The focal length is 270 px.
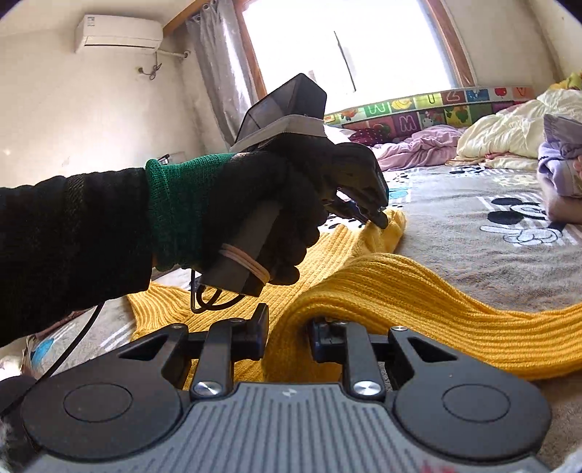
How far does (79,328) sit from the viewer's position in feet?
1.184

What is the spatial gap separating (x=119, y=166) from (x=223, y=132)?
869 mm

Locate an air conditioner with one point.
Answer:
(118, 32)

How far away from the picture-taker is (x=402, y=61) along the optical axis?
4.544ft

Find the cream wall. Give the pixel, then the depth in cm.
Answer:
[91,108], 138.6 cm

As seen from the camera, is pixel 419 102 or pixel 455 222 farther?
pixel 419 102

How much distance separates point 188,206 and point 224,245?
0.110 feet

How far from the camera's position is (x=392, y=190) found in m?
0.739

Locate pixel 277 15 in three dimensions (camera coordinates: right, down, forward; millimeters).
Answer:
(-83, -1853, 1594)

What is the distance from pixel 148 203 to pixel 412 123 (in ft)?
5.669

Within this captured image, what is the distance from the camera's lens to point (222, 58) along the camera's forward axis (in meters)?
1.730

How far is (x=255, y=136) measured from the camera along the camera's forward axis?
0.193m

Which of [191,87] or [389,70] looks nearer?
[389,70]

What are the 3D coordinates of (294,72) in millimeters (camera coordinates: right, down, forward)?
(51, -1311, 1755)

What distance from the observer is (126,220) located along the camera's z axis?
0.132 m

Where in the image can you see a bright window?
(346, 47)

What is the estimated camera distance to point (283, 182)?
0.583 ft

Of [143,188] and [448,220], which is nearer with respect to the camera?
[143,188]

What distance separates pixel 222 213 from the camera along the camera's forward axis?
0.514 ft

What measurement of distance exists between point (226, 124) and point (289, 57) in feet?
2.419
